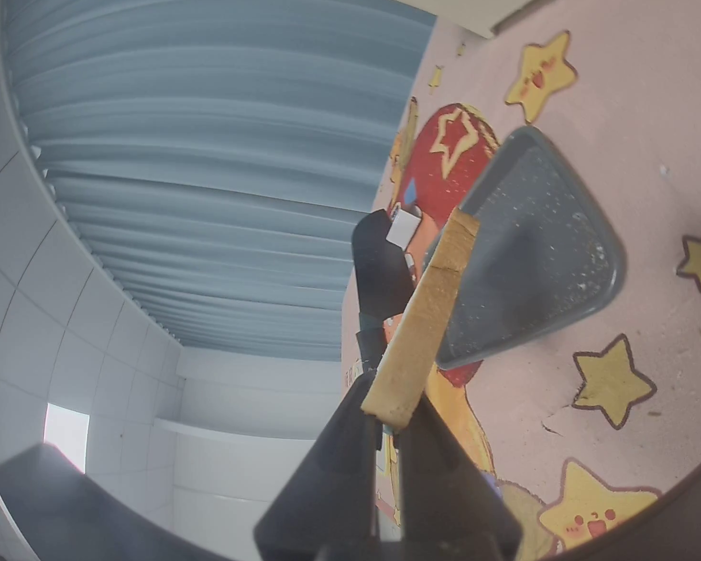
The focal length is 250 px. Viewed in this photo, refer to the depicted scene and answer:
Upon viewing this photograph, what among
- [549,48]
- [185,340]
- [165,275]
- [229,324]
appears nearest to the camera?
[549,48]

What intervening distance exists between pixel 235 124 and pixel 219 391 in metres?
3.699

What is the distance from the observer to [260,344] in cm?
310.4

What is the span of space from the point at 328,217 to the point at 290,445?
10.132 feet

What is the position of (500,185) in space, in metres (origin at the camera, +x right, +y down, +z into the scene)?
(0.094, -0.059, 0.132)

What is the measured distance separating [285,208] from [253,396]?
3.244 m

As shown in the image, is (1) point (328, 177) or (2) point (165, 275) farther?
(2) point (165, 275)

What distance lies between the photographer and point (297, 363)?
12.075 feet

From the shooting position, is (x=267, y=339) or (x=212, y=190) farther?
(x=267, y=339)

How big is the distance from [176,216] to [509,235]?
1.601m

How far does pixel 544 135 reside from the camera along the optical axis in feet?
0.312

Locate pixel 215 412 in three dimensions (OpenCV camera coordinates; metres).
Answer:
(-1.997, 1.937, 3.279)

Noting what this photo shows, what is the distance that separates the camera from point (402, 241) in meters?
0.299

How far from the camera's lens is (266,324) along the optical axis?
2559mm

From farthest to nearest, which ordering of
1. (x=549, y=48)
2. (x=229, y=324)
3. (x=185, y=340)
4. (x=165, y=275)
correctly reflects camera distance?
(x=185, y=340), (x=229, y=324), (x=165, y=275), (x=549, y=48)

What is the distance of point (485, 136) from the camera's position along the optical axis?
0.494ft

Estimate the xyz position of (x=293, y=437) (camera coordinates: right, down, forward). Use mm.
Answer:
(-842, 2203, 3238)

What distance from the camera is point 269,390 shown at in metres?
3.503

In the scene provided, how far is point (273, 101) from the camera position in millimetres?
757

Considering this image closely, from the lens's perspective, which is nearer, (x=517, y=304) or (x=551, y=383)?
(x=551, y=383)

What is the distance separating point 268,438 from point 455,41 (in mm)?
3801

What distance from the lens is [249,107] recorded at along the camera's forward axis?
78.3 cm

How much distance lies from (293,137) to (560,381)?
110.9cm
